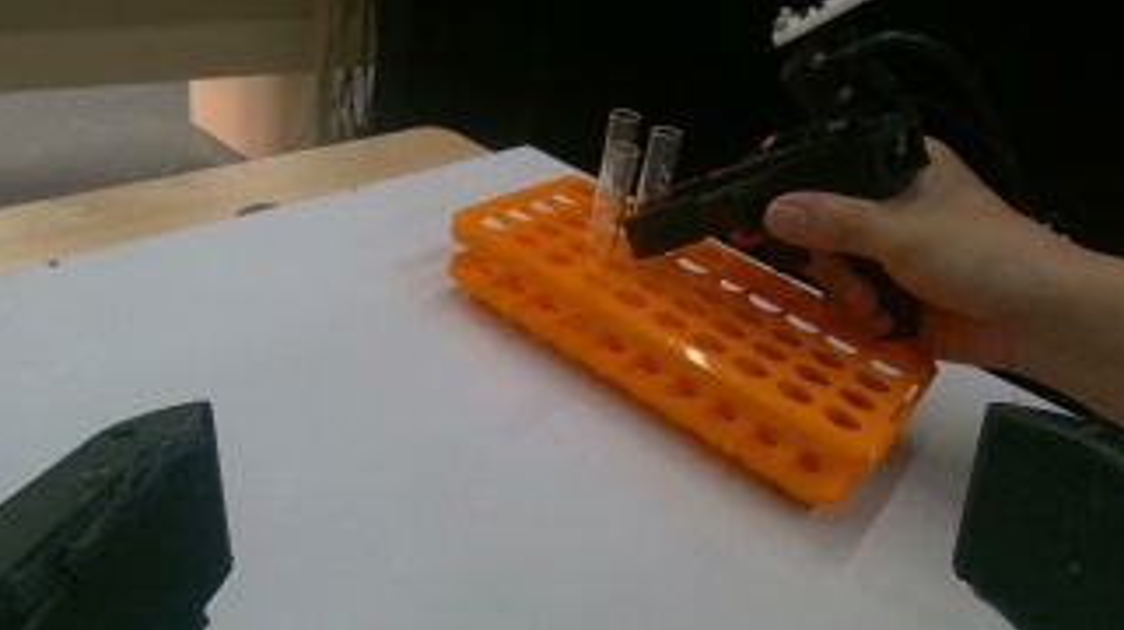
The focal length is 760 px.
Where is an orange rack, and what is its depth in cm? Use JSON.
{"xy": [719, 341], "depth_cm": 36.1}
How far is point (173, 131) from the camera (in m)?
2.112
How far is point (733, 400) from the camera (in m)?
0.342
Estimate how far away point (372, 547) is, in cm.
28.5
